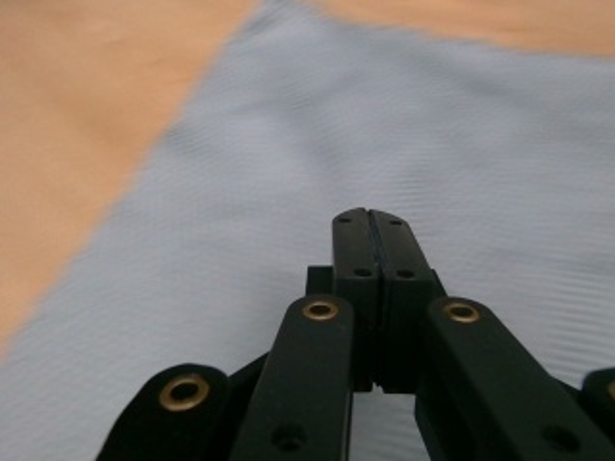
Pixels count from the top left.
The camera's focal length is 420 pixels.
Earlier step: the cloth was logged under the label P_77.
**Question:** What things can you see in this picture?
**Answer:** A gripper, a cloth and a wooden-looking surface

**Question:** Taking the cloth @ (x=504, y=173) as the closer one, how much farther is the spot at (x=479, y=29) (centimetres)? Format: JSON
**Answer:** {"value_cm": 5.2}

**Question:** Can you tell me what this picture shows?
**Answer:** It shows a black gripper with its fingers closed above a pale grey-blue cloth spread on a light brown surface.

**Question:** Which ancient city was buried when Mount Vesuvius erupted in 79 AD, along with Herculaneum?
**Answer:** Pompeii

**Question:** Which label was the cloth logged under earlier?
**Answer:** The cloth was logged under the label P_77.

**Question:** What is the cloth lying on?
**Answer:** The cloth is lying on a light brown, wood-like surface.

